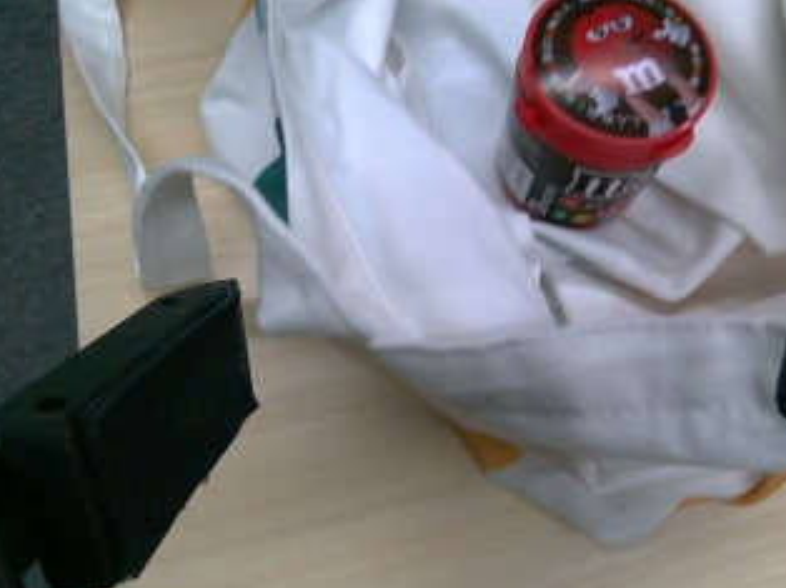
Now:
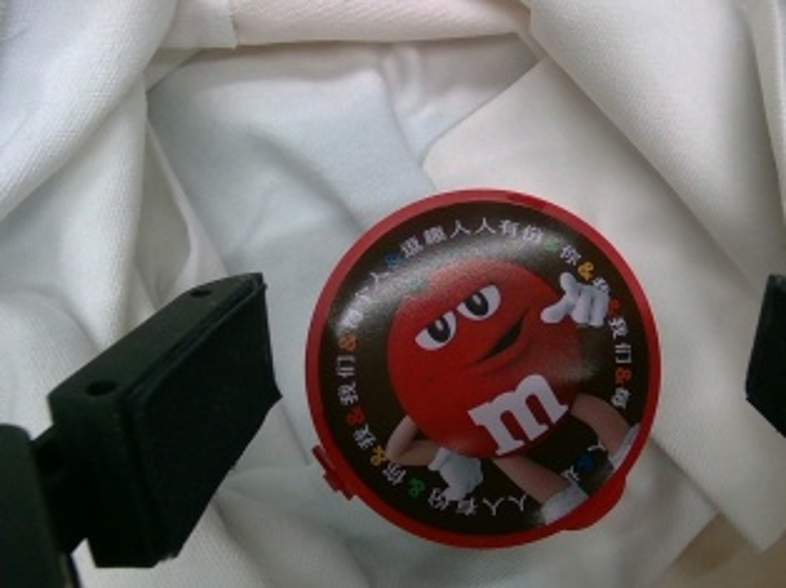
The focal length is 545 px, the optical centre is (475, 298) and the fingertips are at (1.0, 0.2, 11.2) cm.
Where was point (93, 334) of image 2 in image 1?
[370, 67]
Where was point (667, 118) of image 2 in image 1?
out of view
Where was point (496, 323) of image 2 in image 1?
[630, 33]
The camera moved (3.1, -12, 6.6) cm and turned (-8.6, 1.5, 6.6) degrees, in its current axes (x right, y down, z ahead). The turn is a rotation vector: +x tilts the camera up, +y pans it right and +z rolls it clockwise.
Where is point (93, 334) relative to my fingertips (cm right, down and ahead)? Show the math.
Match in image 1: (370, 67)
Lens distortion: small
Without the rotation = (370, 67) rotated by (8.6, -1.5, -6.6) degrees = (313, -22)
Disparity in y = -22 - 334 = -356 px
Pixels from centre = -22 - 298 = -320 px
Depth = (focal length × move down - pixels from centre × move ahead) / disparity = (545 × (-12) - (-320) × 6.6) / (-356) = (-6540 - (-2112)) / (-356) = -4428 / (-356) = 12.4 cm
Right of the camera = (x - centre x) × depth / focal length = (93 - 475) × 12.4 / 545 = -8.7 cm
Down from the camera = (y - centre y) × depth / focal length = (334 - 298) × 12.4 / 545 = 0.8 cm
From the fingertips = (right, down, depth) - fingertips = (-8.7, 0.8, 12.4) - (1.0, 0.2, 11.2) = (-9.7, 0.6, 1.2) cm
Is that point where the fingertips would close? no
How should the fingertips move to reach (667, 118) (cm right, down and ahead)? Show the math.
Match in image 1: out of view, so can't triangulate
Depth ≈ 15.1 cm
Right of the camera = (x - centre x) × depth / focal length = (667 - 475) × 15.1 / 545 = 5.3 cm
Down from the camera = (y - centre y) × depth / focal length = (118 - 298) × 15.1 / 545 = -5.0 cm
From the fingertips = (right, down, depth) - fingertips = (5.3, -5.0, 15.1) - (1.0, 0.2, 11.2) = (4.3, -5.2, 3.9) cm
Is that point where the fingertips would close? no
